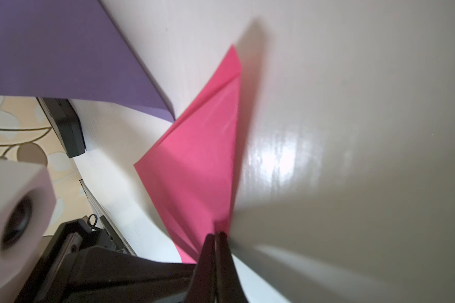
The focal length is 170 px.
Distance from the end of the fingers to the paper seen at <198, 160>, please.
The paper seen at <198, 160> is 5cm away.
